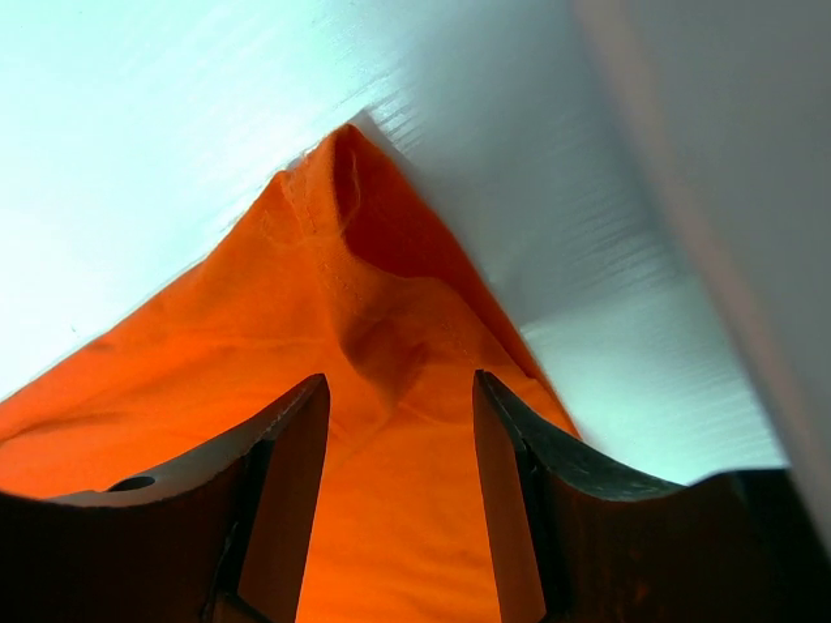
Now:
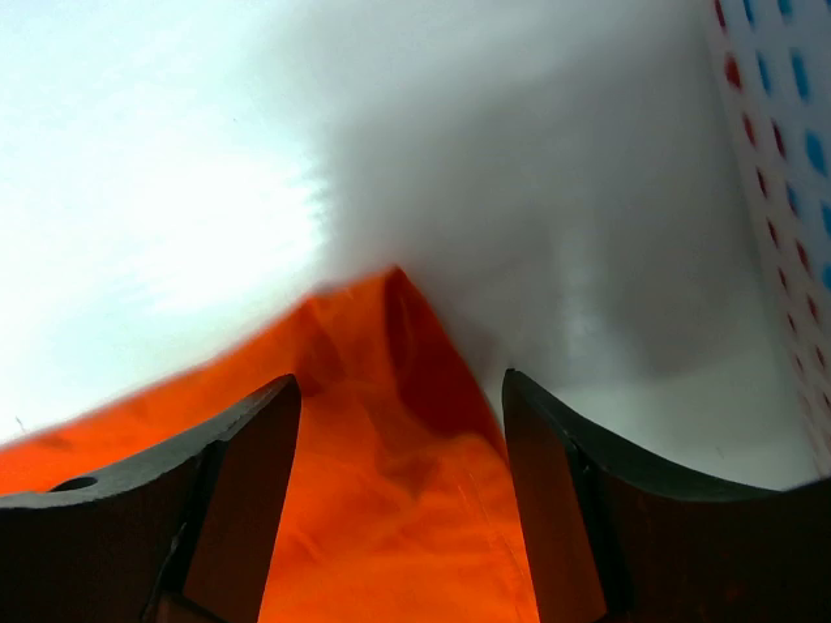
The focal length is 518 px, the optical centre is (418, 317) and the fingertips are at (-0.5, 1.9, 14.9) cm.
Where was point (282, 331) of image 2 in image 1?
[260, 211]
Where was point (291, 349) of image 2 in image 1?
[272, 230]
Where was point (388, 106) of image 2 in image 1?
out of view
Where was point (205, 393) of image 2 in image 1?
[206, 283]
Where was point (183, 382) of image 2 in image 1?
[187, 275]
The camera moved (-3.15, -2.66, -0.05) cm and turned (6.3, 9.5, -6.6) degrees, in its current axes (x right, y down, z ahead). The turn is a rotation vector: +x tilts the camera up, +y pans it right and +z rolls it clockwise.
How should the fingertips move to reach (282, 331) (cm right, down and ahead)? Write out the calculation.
In image 1: (260, 211)
Lens distortion: small
With the camera's turn undone = (260, 211) rotated by (-6.3, -9.5, 6.6) degrees = (175, 241)
Shift in x = 175 − 282 = -107 px
Pixels from centre = 175 − 418 = -243 px
Depth = (focal length × move right − pixels from centre × move ahead) ÷ shift = (518 × (-3.15) − (-243) × (-0.05)) ÷ (-107) = (-1631.7 − 12.15) ÷ (-107) = -1643.85 ÷ (-107) = 15.4 cm
Right of the camera = (x − centre x) × depth ÷ focal length = (282 − 418) × 15.4 ÷ 518 = -4.0 cm
Down from the camera = (y − centre y) × depth ÷ focal length = (331 − 317) × 15.4 ÷ 518 = 0.4 cm
From the fingertips = (right, down, depth) − fingertips = (-4.0, 0.4, 15.4) − (-0.5, 1.9, 14.9) = (-3.5, -1.5, 0.5) cm
Would closing now pinch that exact spot? maybe
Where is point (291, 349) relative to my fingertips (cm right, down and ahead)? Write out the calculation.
In image 1: (272, 230)
Lens distortion: small
With the camera's turn undone = (272, 230) rotated by (-6.3, -9.5, 6.6) degrees = (185, 262)
Shift in x = 185 − 291 = -106 px
Pixels from centre = 185 − 418 = -233 px
Depth = (focal length × move right − pixels from centre × move ahead) ÷ shift = (518 × (-3.15) − (-233) × (-0.05)) ÷ (-106) = (-1631.7 − 11.65) ÷ (-106) = -1643.35 ÷ (-106) = 15.5 cm
Right of the camera = (x − centre x) × depth ÷ focal length = (291 − 418) × 15.5 ÷ 518 = -3.8 cm
Down from the camera = (y − centre y) × depth ÷ focal length = (349 − 317) × 15.5 ÷ 518 = 1.0 cm
From the fingertips = (right, down, depth) − fingertips = (-3.8, 1.0, 15.5) − (-0.5, 1.9, 14.9) = (-3.3, -0.9, 0.6) cm
Would closing now pinch that exact spot? maybe
